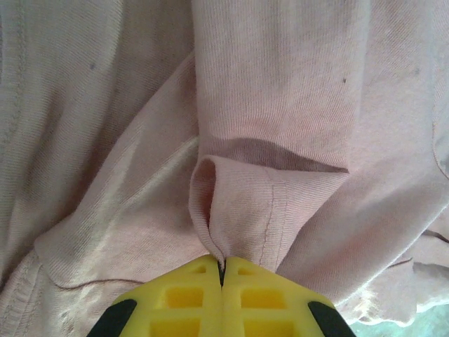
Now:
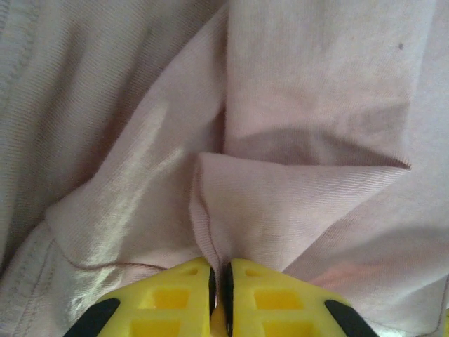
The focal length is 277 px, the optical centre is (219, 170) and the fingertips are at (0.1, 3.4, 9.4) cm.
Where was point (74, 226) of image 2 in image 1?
[58, 255]
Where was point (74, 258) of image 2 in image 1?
[58, 280]
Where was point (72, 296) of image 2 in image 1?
[58, 311]
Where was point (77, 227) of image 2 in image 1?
[60, 256]
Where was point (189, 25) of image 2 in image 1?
[151, 82]
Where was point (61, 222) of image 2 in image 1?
[47, 252]
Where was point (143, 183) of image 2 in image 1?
[116, 215]
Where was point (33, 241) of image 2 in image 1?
[24, 267]
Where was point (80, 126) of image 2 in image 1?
[61, 173]
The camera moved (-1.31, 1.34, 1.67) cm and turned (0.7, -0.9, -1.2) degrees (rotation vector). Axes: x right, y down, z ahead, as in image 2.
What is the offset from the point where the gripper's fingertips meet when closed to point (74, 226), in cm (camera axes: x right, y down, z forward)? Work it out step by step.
Match in image 1: (58, 255)
Lens distortion: small
Corrected for the turn = (58, 255) rotated by (-0.7, 0.9, 1.2) degrees = (61, 255)
Shift in y = 255 − 226 = 29 px
Pixels from centre = 255 − 170 = 85 px
Depth = (focal length × move down − pixels from centre × move ahead) / shift = (277 × 1.34 − 85 × 1.67) / 29 = (371.18 − 141.95) / 29 = 229.23 / 29 = 7.9 cm
Right of the camera = (x − centre x) × depth / focal length = (74 − 219) × 7.9 / 277 = -4.1 cm
Down from the camera = (y − centre y) × depth / focal length = (226 − 170) × 7.9 / 277 = 1.6 cm
From the fingertips = (right, down, depth) − fingertips = (-4.1, 1.6, 7.9) − (0.1, 3.4, 9.4) = (-4.2, -1.8, -1.5) cm
Between the fingers? no
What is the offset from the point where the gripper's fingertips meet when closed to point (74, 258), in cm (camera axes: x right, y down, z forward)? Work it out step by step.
Match in image 1: (58, 280)
Lens distortion: small
Corrected for the turn = (58, 280) rotated by (-0.7, 0.9, 1.2) degrees = (61, 280)
Shift in y = 280 − 258 = 22 px
Pixels from centre = 280 − 170 = 110 px
Depth = (focal length × move down − pixels from centre × move ahead) / shift = (277 × 1.34 − 110 × 1.67) / 22 = (371.18 − 183.7) / 22 = 187.48 / 22 = 8.5 cm
Right of the camera = (x − centre x) × depth / focal length = (74 − 219) × 8.5 / 277 = -4.4 cm
Down from the camera = (y − centre y) × depth / focal length = (258 − 170) × 8.5 / 277 = 2.7 cm
From the fingertips = (right, down, depth) − fingertips = (-4.4, 2.7, 8.5) − (0.1, 3.4, 9.4) = (-4.5, -0.7, -0.9) cm
Between the fingers? maybe
